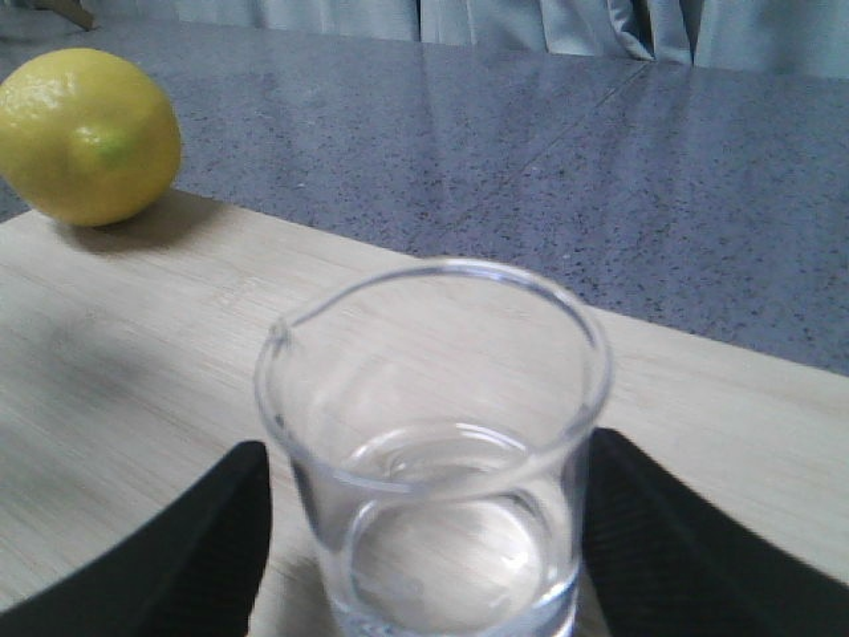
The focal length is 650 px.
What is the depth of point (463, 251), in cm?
26.4
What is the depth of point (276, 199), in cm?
31.7
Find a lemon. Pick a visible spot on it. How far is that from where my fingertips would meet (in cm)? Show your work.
Where the fingertips would meet: at (433, 481), depth ≈ 11.7 cm
Lemon: at (89, 132), depth ≈ 21.8 cm
Ahead = object depth - fingertip depth = 21.8 - 11.7 = 10.1 cm
Right of the fingertips ≈ -11.4 cm
Down from the fingertips ≈ -8.9 cm
Straight-line distance = √(ahead² + right² + down²) = √(10.1² + (-11.4)² + (-8.9)²) = 17.6 cm
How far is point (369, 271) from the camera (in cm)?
21.9
